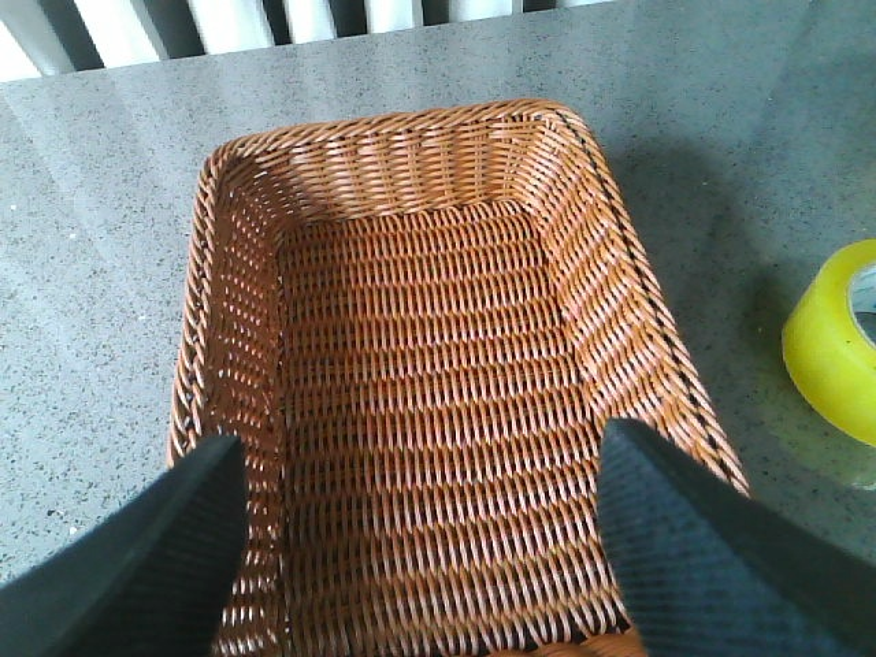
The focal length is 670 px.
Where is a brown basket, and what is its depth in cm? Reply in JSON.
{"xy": [427, 311], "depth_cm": 41.0}
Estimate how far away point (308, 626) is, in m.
0.307
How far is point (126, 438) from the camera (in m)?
0.381
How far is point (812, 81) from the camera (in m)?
0.548
